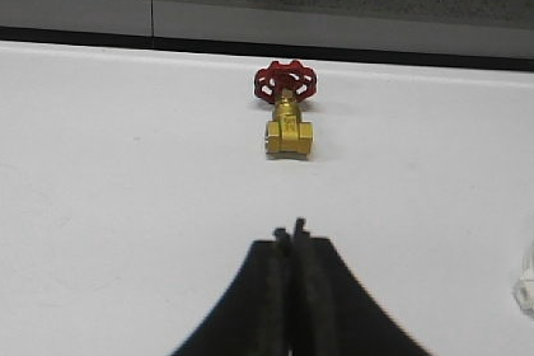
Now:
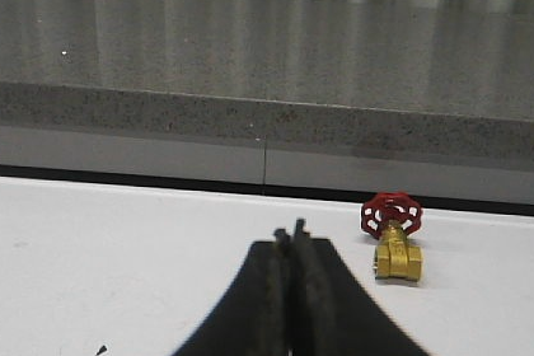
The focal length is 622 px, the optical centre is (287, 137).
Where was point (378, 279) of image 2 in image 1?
[268, 154]
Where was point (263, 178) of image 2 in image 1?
[151, 30]
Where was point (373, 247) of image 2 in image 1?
[265, 117]
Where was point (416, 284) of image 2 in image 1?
[305, 157]
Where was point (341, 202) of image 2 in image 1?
[234, 56]
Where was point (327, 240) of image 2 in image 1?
on the gripper
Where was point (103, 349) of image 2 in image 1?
out of view
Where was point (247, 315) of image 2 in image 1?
on the gripper
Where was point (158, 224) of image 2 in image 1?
[33, 93]
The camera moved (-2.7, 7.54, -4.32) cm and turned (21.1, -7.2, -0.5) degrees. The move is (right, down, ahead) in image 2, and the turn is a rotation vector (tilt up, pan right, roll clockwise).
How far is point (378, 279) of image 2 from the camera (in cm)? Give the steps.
In image 1: (268, 154)
Lens distortion: small
Corrected for the turn = (268, 154) rotated by (-21.1, 7.2, 0.5) degrees = (348, 398)
Shift in y = 398 - 279 = 119 px
Pixels from centre = 398 - 137 = 261 px
Depth = (focal length × move down - pixels from centre × move ahead) / shift = (622 × 7.54 - 261 × (-4.32)) / 119 = (4689.88 - (-1127.52)) / 119 = 5817.4 / 119 = 48.9 cm
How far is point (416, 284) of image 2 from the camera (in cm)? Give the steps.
In image 1: (305, 157)
Lens distortion: small
Corrected for the turn = (305, 157) rotated by (-21.1, 7.2, 0.5) degrees = (389, 403)
Shift in y = 403 - 284 = 119 px
Pixels from centre = 403 - 137 = 266 px
Depth = (focal length × move down - pixels from centre × move ahead) / shift = (622 × 7.54 - 266 × (-4.32)) / 119 = (4689.88 - (-1149.12)) / 119 = 5839 / 119 = 49.1 cm
